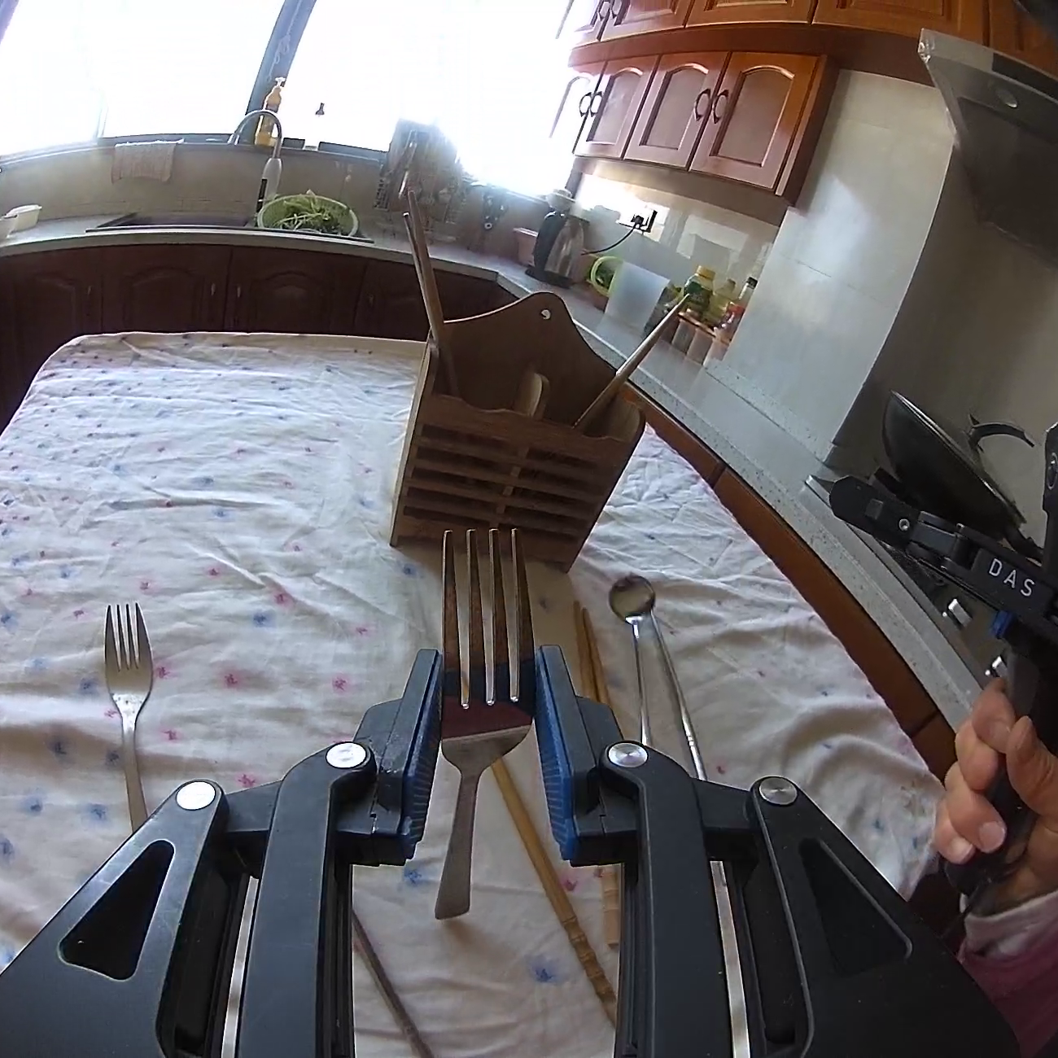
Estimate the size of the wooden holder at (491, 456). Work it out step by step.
Actual size ≈ 16.6 cm
Edges: (510, 526), (541, 292)
Size in the image = √((541 − 510)² + (526 − 292)²) = 236 px
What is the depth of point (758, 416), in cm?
87.5
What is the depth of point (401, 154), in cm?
124.1
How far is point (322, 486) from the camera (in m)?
0.38
